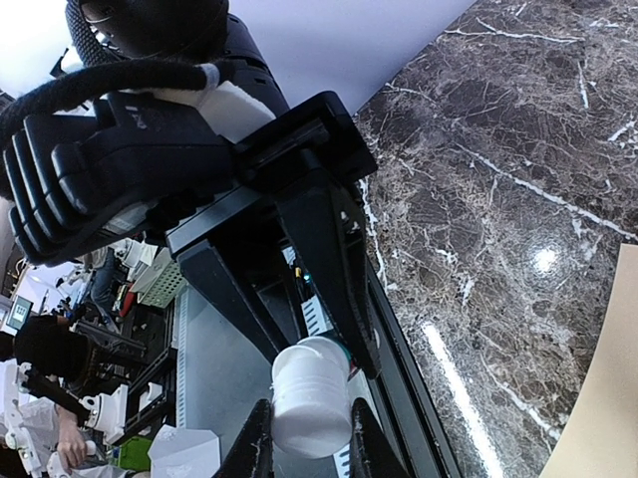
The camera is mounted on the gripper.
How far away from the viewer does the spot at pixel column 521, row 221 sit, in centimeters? 29.1
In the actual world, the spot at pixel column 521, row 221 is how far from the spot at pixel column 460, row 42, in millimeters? 375
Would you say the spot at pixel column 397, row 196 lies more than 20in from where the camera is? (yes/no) no
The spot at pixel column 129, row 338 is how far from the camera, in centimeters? 314.1
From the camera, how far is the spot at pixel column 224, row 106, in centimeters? 9.7
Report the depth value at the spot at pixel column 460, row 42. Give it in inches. 18.9
